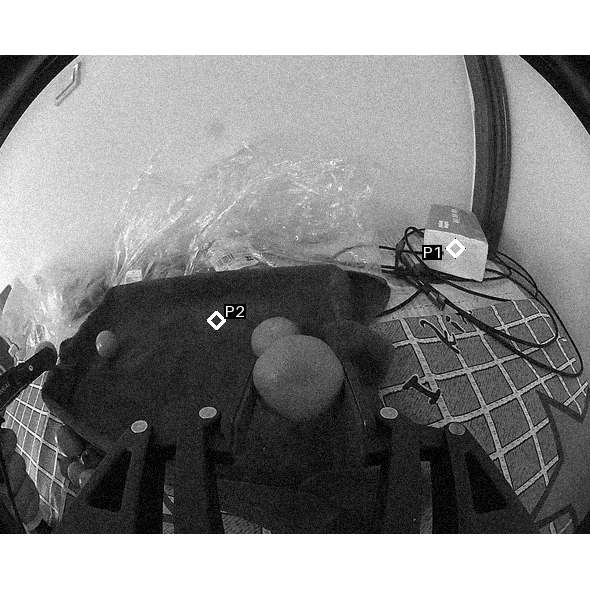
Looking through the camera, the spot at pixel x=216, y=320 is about 23.7cm away.
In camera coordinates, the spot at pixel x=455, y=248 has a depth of 23.4cm.
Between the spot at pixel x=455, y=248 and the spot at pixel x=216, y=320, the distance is 29.1cm.
